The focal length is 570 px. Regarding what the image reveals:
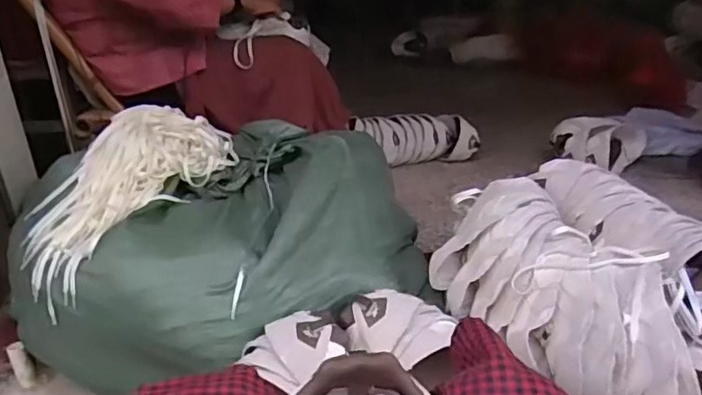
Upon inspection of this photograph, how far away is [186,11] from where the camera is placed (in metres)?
1.216

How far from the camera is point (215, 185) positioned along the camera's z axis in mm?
964

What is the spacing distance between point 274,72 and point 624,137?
0.937m

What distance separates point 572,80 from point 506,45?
1.199 feet

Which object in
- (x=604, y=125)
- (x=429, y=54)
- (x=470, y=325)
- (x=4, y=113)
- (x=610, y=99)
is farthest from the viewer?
(x=429, y=54)

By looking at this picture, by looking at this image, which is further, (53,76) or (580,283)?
(53,76)

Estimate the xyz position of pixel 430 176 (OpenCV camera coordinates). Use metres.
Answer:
(0.219, -0.057, 1.590)

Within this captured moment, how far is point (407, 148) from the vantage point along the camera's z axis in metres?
1.640

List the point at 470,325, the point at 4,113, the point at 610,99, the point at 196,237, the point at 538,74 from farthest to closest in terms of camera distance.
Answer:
the point at 538,74
the point at 610,99
the point at 4,113
the point at 196,237
the point at 470,325

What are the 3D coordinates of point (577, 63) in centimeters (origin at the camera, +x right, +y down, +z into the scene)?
(83.1, -49.5, 212.3)

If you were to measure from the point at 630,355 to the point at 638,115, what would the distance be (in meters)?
1.334

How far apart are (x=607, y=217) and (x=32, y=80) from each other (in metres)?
1.229

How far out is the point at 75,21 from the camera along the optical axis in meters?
1.246

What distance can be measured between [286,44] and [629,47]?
1215 millimetres

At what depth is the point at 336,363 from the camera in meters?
0.436

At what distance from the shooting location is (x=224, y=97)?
1.319 metres

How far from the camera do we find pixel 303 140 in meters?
1.027

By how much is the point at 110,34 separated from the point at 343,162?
0.660m

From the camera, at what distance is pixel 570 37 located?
2.177 m

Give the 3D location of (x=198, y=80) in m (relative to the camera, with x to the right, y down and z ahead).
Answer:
(-0.350, -0.269, 1.305)

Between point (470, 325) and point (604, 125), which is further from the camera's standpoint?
point (604, 125)

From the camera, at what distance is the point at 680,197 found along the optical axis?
1414mm

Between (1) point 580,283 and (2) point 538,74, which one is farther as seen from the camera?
(2) point 538,74
